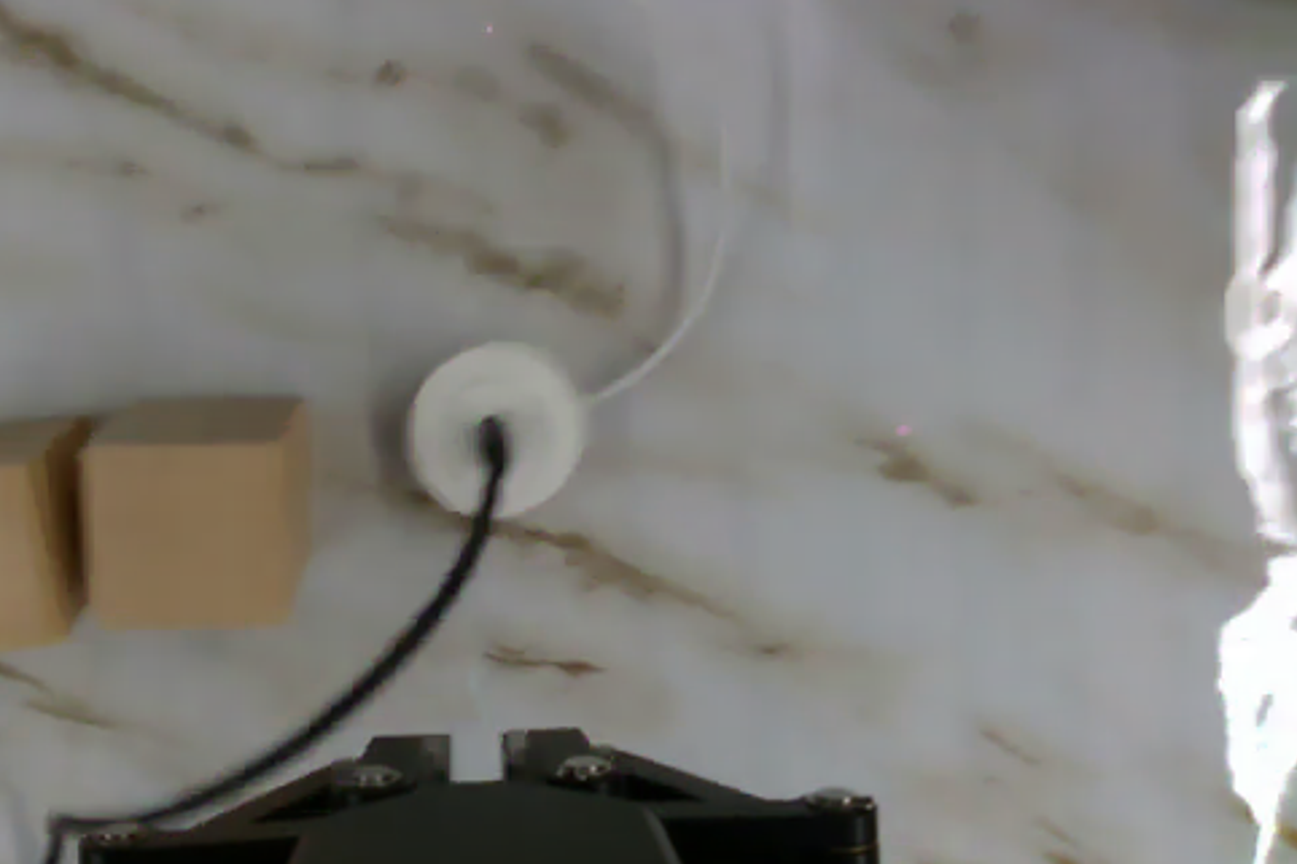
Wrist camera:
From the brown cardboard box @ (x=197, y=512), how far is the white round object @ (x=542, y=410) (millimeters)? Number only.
117
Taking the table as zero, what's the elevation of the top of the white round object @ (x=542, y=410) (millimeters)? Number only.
20
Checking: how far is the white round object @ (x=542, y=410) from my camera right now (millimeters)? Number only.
407
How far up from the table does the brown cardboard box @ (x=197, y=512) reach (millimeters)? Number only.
57
